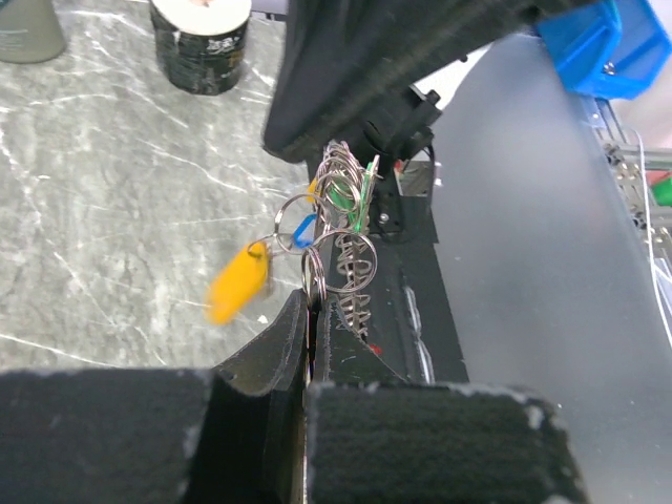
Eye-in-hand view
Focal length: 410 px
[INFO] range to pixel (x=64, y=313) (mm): 374
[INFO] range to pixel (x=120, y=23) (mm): 500
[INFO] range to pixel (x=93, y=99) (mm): 455
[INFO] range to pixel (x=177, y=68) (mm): 461
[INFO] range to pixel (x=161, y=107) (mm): 477
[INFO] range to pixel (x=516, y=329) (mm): 515
